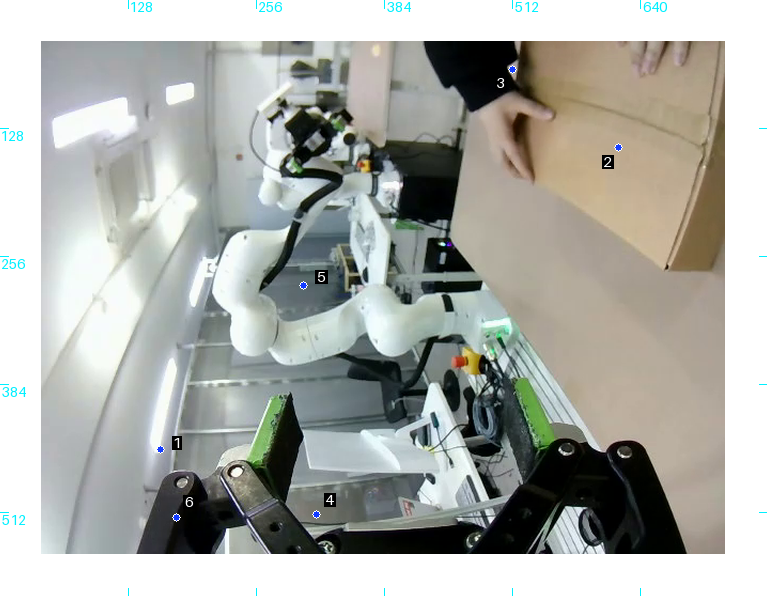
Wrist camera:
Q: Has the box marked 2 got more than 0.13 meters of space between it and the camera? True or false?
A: true
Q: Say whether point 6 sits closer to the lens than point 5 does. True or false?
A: true
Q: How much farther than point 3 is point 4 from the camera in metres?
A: roughly 2.02 meters
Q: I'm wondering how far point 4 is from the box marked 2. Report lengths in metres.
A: roughly 3.04 meters
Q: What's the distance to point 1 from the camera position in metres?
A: roughly 2.54 meters
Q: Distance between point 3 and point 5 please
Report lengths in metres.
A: roughly 4.63 meters
